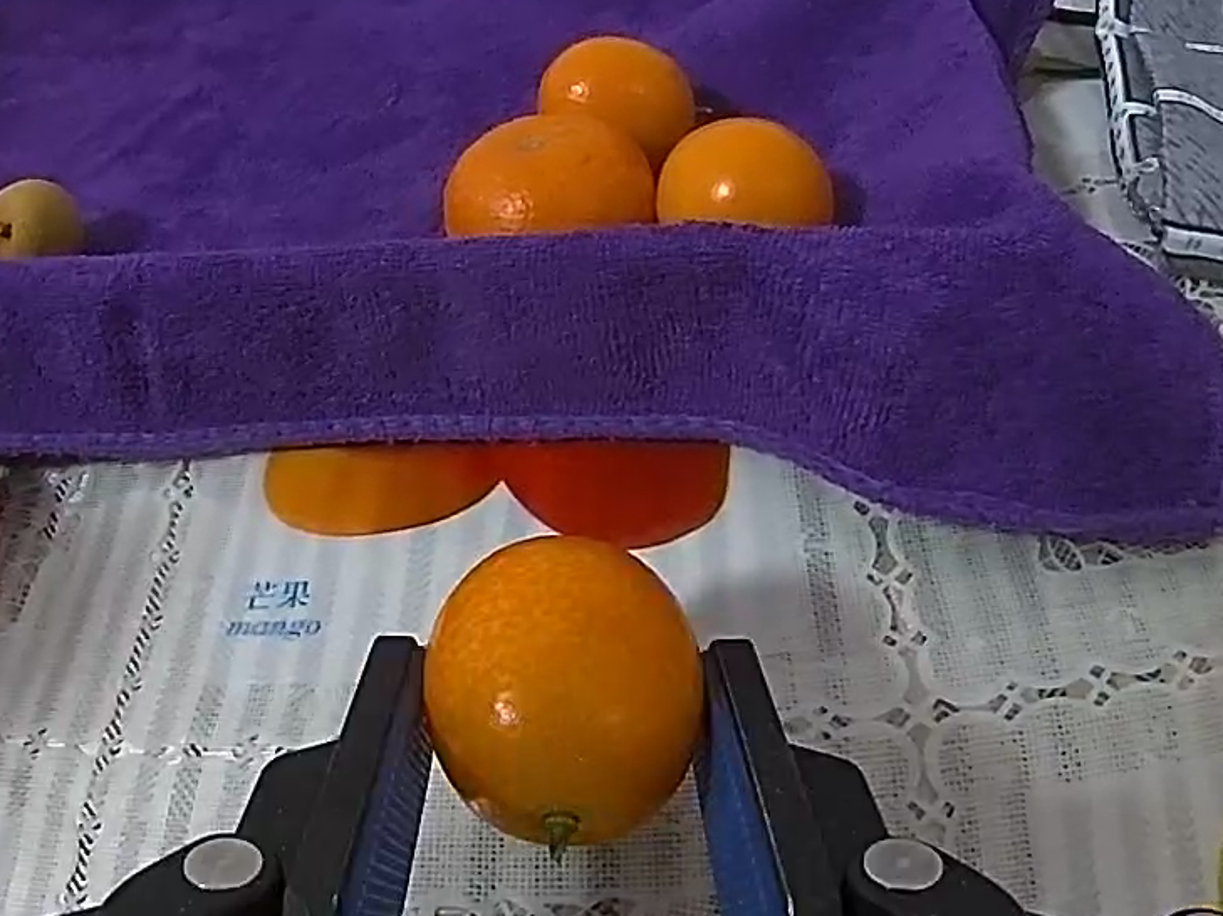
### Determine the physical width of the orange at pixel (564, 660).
around 1.2 inches

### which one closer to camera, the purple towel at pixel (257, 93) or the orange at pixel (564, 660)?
the orange

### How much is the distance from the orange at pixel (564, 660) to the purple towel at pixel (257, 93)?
around 9.3 inches

